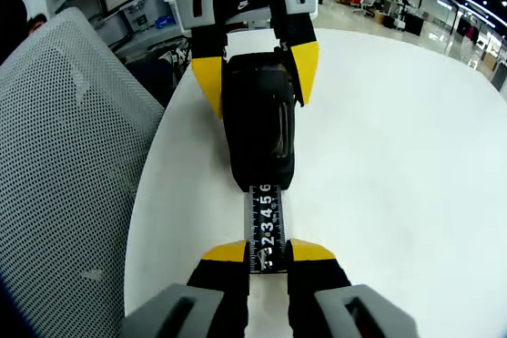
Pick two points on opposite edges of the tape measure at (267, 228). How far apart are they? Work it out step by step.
True span ≈ 2.2 cm
Opposite edges: (248, 228), (283, 228)
Span in pixels = 283 − 248 = 35 px
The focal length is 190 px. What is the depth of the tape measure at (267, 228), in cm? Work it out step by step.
Distance from the camera = focal length × true span ÷ span in pixels = 190 × 2.2 ÷ 35 = 11.9 cm
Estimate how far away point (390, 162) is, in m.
0.162
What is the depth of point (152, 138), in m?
0.216
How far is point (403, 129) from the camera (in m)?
0.188
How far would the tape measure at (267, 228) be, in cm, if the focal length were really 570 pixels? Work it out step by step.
Distance from the camera = focal length × true span ÷ span in pixels = 570 × 2.2 ÷ 35 = 35.8 cm
